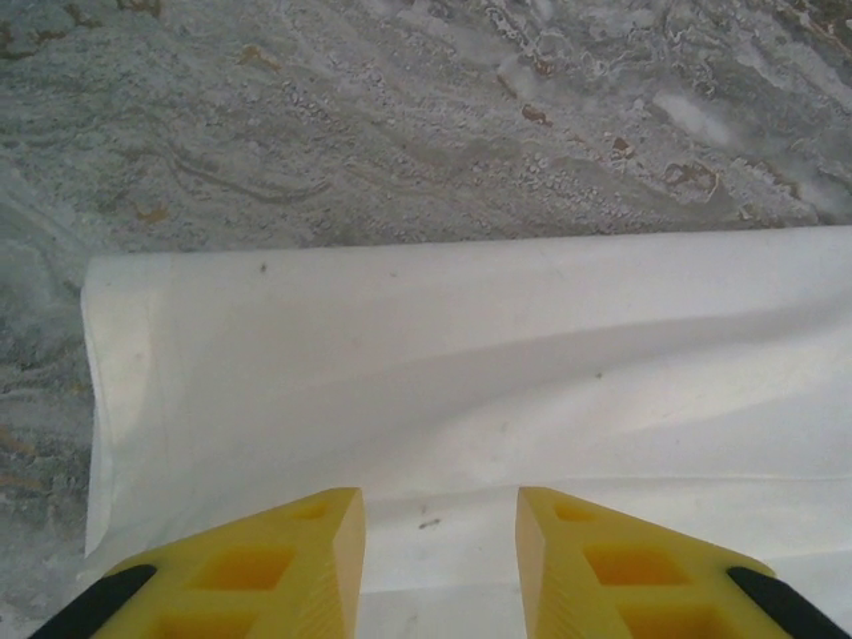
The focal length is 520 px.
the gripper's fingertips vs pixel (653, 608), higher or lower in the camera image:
higher
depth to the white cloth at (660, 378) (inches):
7.0
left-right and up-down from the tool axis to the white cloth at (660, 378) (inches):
3.0 right and 0.9 down
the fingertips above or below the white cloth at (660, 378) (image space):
below
